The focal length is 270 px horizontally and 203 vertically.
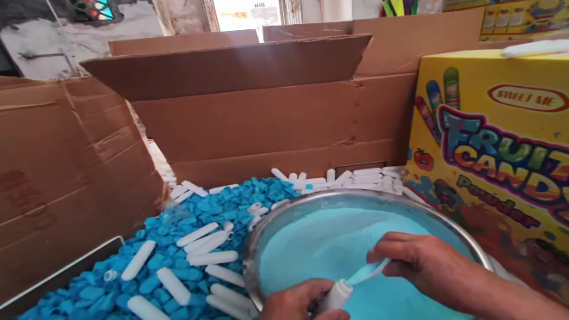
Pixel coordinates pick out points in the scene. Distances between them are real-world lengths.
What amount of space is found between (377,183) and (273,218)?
0.36 metres

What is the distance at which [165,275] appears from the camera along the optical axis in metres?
0.52

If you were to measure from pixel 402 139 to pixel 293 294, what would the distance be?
1.997 ft

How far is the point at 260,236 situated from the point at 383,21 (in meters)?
0.61

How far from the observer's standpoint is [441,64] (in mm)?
497

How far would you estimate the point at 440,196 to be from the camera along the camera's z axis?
640 mm

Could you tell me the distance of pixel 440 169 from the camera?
605 mm

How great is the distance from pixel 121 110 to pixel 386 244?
0.61 metres

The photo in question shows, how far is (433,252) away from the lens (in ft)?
0.94

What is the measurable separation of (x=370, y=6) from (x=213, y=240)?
3.35m

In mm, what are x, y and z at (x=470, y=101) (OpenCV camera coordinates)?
(331, -140, 466)

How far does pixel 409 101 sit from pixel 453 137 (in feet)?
0.57

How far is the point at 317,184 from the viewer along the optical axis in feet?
2.62

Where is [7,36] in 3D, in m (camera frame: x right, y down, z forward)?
(-2.802, -1.648, 2.478)

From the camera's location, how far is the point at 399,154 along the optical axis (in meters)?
0.81

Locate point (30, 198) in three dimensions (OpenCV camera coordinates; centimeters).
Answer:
(-39.3, 7.6, 43.4)

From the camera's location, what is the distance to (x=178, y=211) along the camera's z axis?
2.221 feet

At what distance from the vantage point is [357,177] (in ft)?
2.62
